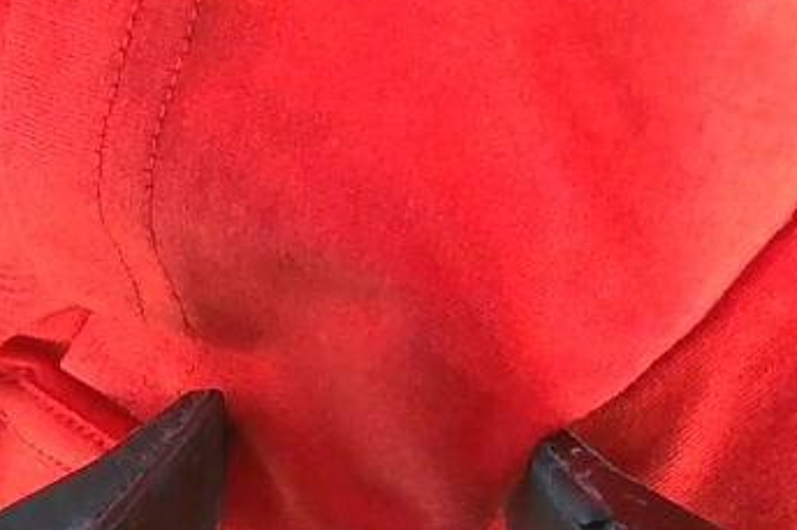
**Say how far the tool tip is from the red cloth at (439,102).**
6 centimetres.

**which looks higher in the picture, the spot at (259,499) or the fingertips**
The fingertips.

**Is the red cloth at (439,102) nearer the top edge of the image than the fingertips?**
Yes.

